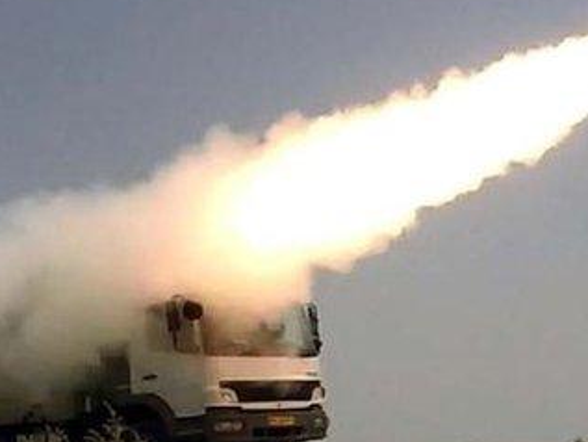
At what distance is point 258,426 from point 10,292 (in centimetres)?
452

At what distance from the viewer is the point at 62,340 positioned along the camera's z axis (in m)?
19.7

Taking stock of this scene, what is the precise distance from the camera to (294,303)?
65.1 ft

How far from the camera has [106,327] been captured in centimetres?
1943

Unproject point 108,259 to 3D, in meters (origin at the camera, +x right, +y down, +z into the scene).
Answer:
(-2.65, 0.54, 20.01)

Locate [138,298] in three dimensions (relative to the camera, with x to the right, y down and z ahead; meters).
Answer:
(-2.16, 1.07, 19.44)

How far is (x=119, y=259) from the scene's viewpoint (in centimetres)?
1998

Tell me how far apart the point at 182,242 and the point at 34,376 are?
9.33 ft

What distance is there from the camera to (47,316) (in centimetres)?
1992

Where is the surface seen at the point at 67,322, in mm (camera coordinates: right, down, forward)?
(-3181, 1420, 19712)

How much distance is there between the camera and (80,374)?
1945cm

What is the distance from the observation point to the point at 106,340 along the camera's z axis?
19.4 meters

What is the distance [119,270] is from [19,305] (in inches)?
68.0

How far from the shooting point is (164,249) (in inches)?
799

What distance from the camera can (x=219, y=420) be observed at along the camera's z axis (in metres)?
18.2
